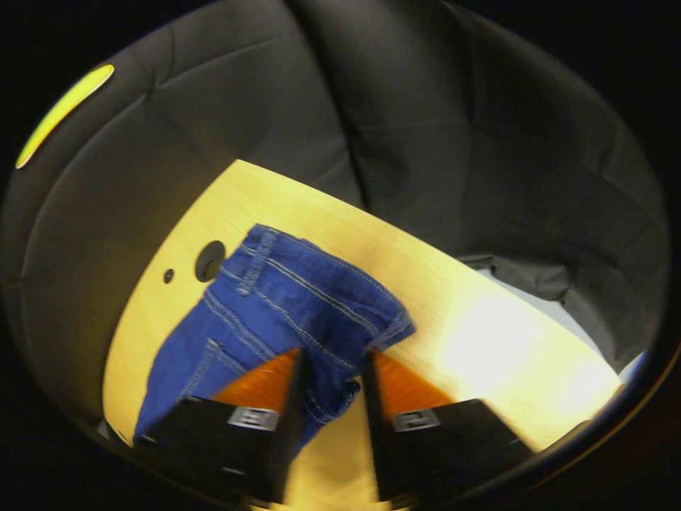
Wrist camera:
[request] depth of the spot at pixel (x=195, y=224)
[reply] approx. 11.1 in
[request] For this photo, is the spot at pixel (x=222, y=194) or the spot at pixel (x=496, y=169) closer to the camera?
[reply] the spot at pixel (x=222, y=194)
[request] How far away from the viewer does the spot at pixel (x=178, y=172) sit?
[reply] approx. 9.8 in
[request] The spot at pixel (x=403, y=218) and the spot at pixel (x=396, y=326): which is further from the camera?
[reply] the spot at pixel (x=403, y=218)
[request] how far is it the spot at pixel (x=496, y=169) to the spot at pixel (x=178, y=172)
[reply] approx. 22.0 in
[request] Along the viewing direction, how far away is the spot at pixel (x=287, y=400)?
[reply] approx. 3.2 in
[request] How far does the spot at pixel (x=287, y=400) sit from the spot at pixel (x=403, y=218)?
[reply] approx. 22.7 in
